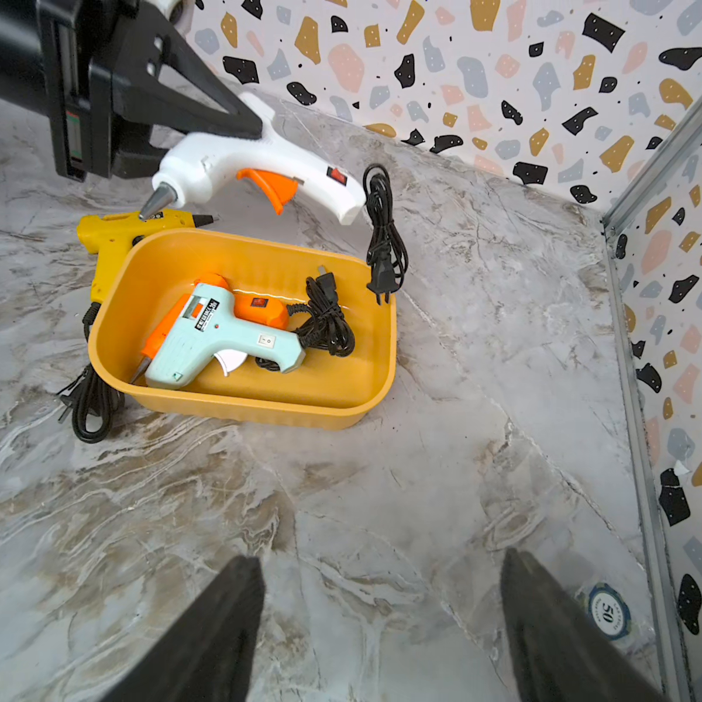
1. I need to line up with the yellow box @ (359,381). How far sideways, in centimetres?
2.9 cm to the left.
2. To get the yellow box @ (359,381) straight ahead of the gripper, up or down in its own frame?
Down.
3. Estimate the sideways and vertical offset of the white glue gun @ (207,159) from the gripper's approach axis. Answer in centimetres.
10.5 cm to the left / 7.8 cm up.
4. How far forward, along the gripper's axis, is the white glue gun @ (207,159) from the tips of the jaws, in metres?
Approximately 0.187 m.
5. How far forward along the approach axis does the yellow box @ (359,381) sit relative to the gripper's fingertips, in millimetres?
Approximately 284 mm.
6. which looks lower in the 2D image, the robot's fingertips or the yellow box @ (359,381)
The robot's fingertips.
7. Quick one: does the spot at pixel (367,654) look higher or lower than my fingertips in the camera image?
Lower.
